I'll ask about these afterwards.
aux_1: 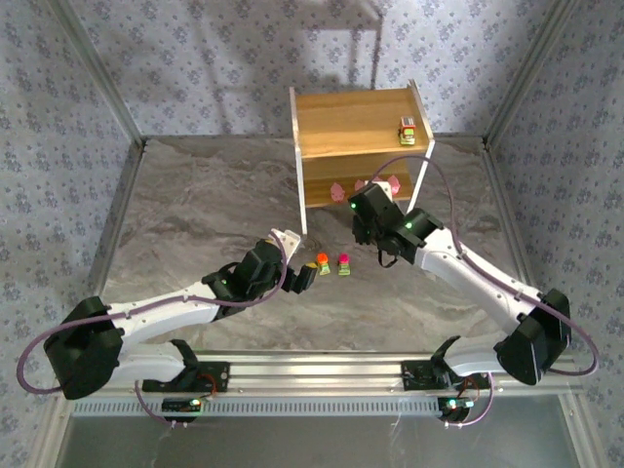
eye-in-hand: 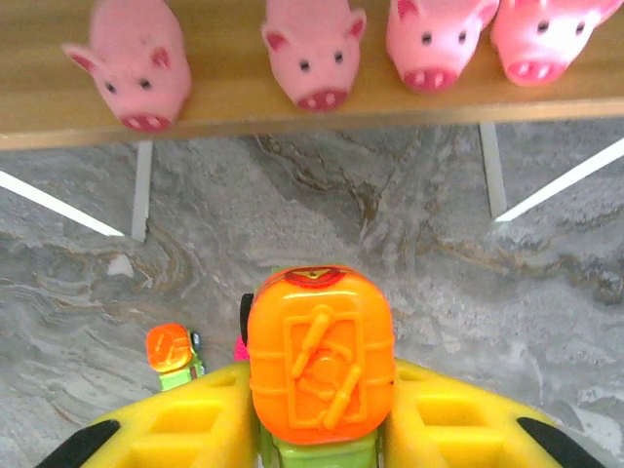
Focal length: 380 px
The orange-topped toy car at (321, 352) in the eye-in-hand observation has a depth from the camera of 0.062 metres.
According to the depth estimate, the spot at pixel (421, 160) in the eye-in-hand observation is 0.306 metres from the camera.
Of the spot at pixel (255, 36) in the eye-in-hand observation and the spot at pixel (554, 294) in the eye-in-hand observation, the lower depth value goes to the spot at pixel (255, 36) in the eye-in-hand observation.
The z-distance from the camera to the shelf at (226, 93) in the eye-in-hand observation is 0.144 metres.
